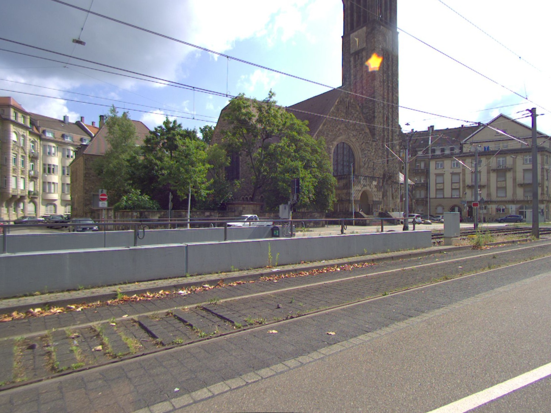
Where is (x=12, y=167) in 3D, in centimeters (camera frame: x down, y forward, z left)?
(-640, 5647, 4443)

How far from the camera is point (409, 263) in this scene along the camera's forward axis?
9253 mm

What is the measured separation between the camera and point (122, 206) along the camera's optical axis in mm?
31111

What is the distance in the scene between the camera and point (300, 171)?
102 ft

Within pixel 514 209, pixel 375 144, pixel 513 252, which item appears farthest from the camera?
pixel 514 209

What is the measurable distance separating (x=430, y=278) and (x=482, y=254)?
528cm

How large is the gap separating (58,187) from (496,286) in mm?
79683

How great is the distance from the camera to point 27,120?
6012 centimetres

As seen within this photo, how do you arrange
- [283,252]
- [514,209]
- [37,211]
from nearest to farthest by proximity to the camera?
[283,252]
[37,211]
[514,209]

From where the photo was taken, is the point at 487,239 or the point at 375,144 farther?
the point at 375,144

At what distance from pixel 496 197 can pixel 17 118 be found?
327 feet

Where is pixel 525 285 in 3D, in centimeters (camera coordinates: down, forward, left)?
(147, 660, -480)

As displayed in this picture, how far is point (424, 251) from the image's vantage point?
11.9 metres

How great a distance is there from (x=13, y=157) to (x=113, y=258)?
67128mm

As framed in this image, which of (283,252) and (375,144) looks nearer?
(283,252)

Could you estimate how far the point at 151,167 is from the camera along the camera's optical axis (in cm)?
3614

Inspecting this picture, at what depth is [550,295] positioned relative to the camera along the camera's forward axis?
235 inches

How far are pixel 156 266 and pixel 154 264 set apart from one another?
0.32ft

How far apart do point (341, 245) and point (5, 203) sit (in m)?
67.1

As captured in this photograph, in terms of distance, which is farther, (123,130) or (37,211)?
(37,211)

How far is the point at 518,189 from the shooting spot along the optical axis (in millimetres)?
78988

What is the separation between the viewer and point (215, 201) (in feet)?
110

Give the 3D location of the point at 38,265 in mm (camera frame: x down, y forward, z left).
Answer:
(912, 5406, 3829)
